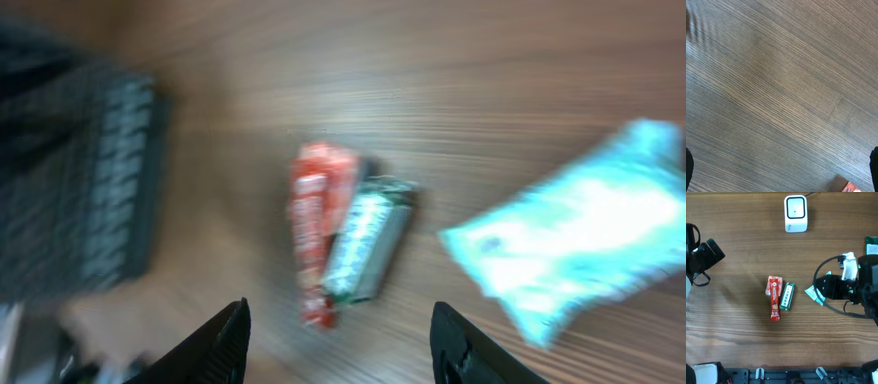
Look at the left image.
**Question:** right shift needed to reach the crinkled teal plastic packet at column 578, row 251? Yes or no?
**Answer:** Yes.

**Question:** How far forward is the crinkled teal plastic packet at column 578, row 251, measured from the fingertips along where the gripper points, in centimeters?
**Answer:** 7.5

